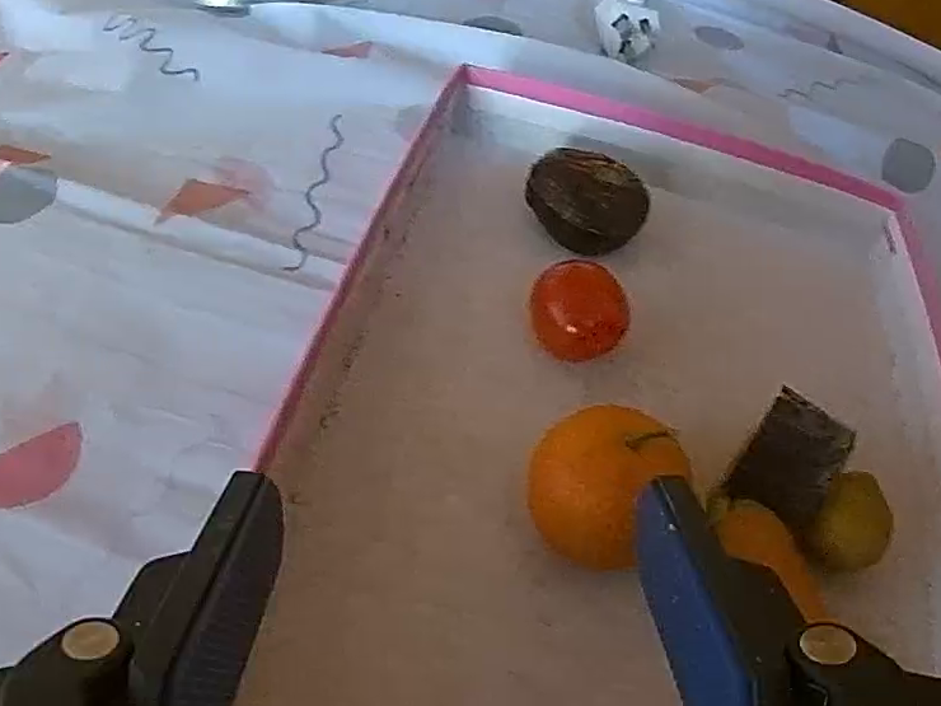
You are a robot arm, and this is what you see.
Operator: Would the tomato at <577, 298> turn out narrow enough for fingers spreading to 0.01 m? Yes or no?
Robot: no
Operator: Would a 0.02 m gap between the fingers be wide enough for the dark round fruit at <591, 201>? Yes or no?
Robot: no
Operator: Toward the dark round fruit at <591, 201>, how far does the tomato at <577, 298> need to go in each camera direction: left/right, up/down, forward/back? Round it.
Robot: right by 0.01 m; up by 0.03 m; forward by 0.04 m
